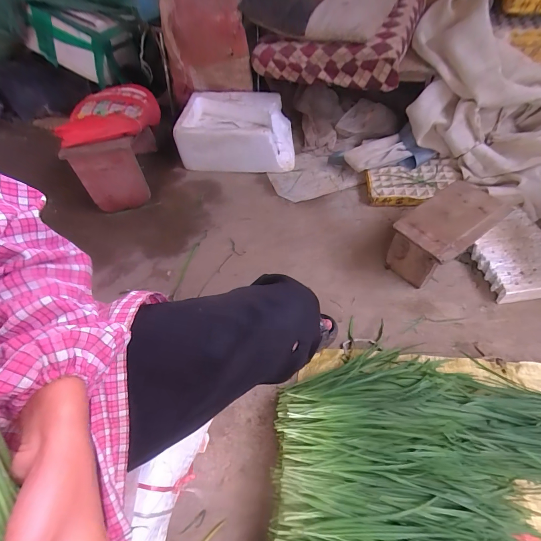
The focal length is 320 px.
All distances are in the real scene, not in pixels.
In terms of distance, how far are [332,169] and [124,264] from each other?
88.9 centimetres

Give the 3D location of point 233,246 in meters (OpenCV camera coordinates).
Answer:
(-0.120, -0.079, 1.040)

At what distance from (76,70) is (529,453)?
2065mm

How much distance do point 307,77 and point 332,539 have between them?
1489mm

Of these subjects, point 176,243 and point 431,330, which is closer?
point 431,330

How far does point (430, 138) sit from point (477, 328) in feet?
2.360

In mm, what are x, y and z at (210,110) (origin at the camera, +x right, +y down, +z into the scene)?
(-264, -698, 1391)

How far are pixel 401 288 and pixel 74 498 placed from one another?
880 millimetres

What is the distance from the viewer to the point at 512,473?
1.950 ft

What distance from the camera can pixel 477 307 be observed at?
0.847m

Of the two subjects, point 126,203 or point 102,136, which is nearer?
point 102,136

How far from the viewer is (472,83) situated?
1057mm

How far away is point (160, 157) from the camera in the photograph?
4.879 ft

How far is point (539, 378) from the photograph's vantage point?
2.350ft

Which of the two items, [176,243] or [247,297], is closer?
[247,297]

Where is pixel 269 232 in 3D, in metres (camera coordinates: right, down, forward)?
(-0.003, -0.128, 1.066)

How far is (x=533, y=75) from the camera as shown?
1062 millimetres

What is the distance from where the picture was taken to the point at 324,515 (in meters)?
0.517

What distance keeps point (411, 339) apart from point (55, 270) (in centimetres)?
77.0

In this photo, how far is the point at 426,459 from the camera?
1.849 ft

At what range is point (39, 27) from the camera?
132.3 cm

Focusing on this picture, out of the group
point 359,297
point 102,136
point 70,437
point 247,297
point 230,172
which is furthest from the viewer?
point 230,172

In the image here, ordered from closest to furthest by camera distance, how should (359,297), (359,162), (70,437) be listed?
(70,437), (359,297), (359,162)
